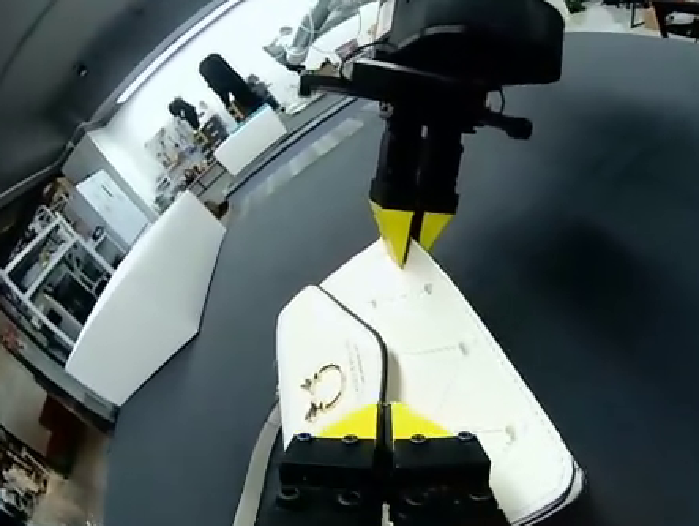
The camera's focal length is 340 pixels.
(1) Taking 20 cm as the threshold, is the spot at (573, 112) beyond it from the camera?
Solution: yep
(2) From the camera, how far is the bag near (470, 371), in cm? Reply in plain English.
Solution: About 13.1 cm.
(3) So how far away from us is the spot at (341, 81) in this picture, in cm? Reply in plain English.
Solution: 15.8 cm, roughly.
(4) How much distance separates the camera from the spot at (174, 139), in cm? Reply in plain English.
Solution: It's about 497.6 cm away.
